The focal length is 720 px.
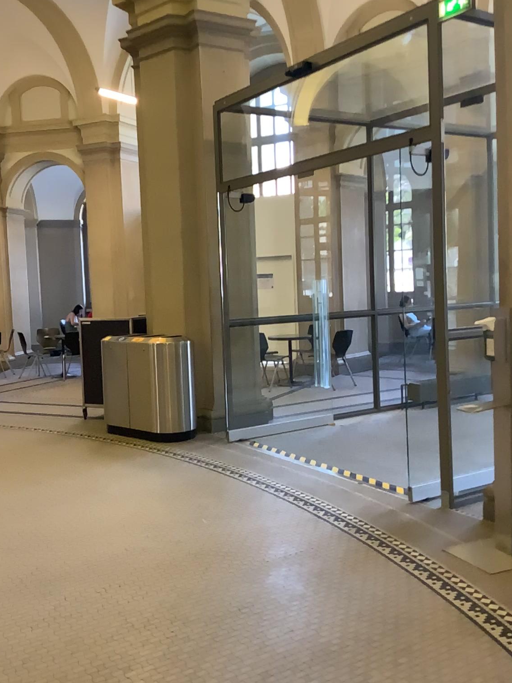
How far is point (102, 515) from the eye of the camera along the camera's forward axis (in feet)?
15.5

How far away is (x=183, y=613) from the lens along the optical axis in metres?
3.34

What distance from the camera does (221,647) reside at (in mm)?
3030

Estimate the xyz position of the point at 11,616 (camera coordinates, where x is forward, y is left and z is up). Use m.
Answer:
(3.35, 1.14, -1.27)

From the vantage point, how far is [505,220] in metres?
4.04

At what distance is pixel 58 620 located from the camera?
3.31 meters

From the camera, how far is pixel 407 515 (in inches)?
179

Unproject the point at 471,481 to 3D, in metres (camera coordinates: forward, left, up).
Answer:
(4.80, -1.41, -0.91)

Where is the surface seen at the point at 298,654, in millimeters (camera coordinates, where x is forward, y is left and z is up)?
(2966, -172, -1260)

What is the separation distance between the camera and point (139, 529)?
4467mm

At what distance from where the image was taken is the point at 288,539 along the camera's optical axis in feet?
13.9

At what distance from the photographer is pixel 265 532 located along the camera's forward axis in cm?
437
